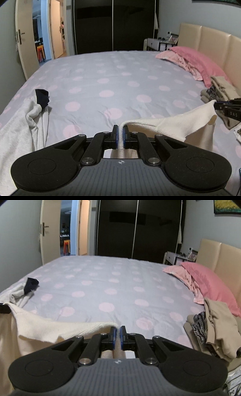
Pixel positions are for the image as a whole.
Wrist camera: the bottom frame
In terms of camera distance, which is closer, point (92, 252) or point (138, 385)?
point (138, 385)

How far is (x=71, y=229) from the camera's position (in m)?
2.866

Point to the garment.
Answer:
(45, 329)

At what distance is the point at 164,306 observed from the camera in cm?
56.6

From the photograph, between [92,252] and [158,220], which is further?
[92,252]

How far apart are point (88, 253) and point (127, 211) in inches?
48.77

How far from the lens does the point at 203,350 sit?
0.283m

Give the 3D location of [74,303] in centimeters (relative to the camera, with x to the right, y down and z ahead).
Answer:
(-21.4, 0.8, 51.5)

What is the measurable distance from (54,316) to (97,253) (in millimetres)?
2196

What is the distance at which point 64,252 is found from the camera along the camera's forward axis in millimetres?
3422

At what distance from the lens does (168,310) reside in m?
0.539

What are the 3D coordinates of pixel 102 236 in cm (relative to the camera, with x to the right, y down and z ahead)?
(-35.1, -135.2, 208.1)

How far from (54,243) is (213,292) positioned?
2.716m

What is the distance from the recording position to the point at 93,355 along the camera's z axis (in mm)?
62

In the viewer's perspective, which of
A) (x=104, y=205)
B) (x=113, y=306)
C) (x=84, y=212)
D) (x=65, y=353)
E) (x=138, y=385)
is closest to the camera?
(x=138, y=385)

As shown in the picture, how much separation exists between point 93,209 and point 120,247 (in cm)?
103.7

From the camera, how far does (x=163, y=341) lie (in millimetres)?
82

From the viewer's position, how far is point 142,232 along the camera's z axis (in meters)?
1.960
